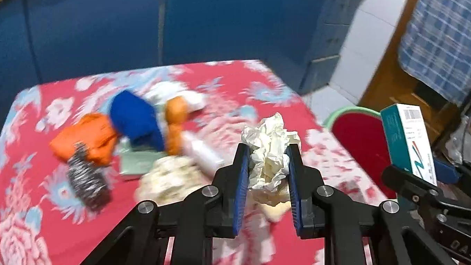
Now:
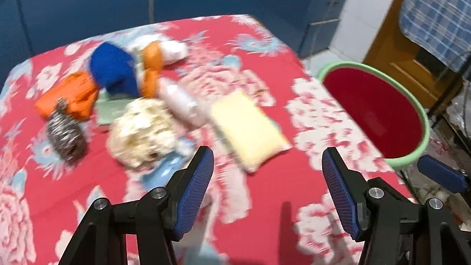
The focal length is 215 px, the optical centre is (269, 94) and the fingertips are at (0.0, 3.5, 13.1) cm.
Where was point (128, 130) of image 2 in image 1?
[160, 186]
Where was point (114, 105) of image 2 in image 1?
[138, 157]
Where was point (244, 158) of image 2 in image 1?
[268, 210]
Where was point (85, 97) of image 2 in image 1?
[104, 143]
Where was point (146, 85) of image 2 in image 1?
[172, 141]
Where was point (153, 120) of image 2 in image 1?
[185, 178]
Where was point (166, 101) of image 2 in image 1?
[194, 158]
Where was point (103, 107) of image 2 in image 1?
[128, 157]
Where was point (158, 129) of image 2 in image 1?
[189, 185]
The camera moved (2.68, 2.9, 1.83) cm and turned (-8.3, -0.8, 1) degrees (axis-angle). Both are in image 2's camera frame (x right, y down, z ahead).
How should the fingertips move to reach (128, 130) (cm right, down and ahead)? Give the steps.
Same point in image 1: (160, 186)
Lens distortion: too large to triangulate
Depth by eye ≈ 15.0 cm
Right of the camera ≈ -11.9 cm
Down from the camera ≈ 3.0 cm
Offset = (right, down, depth) − fingertips = (-11.9, 3.0, 15.0) − (0.0, 3.5, 13.1) = (-11.9, -0.5, 1.9) cm
Between the fingers? no
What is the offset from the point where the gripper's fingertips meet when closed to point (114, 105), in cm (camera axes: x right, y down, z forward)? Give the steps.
Same point in image 1: (138, 157)
Lens distortion: too large to triangulate
Depth by eye ≈ 18.1 cm
Right of the camera ≈ -16.2 cm
Down from the camera ≈ 1.1 cm
Offset = (right, down, depth) − fingertips = (-16.2, 1.1, 18.1) − (0.0, 3.5, 13.1) = (-16.2, -2.4, 5.0) cm
Between the fingers? no
